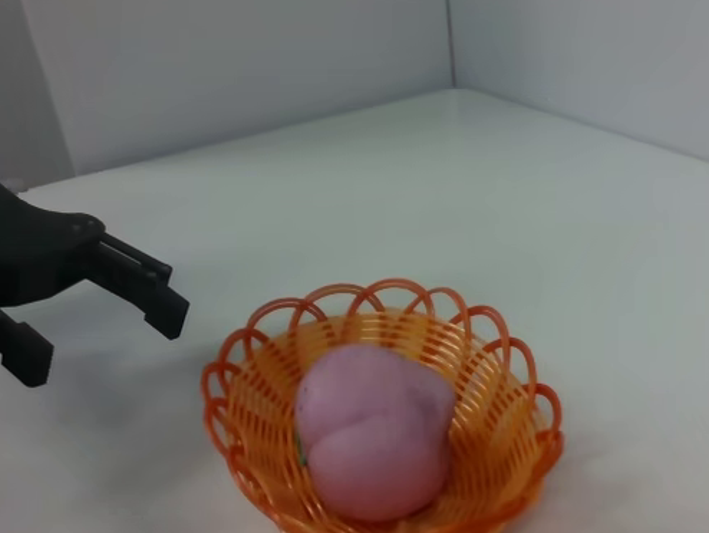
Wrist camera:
### Check which of the peach seen at (372, 434) and the spot at pixel (484, 219) is farther from the camera.
the spot at pixel (484, 219)

### Please report the distance between the lens and the spot at pixel (431, 262).
20.8 inches

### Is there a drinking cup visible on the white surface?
No, there is no drinking cup visible on the white surface.

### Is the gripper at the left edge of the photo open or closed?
The gripper is open.

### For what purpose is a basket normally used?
Holding or carrying items.

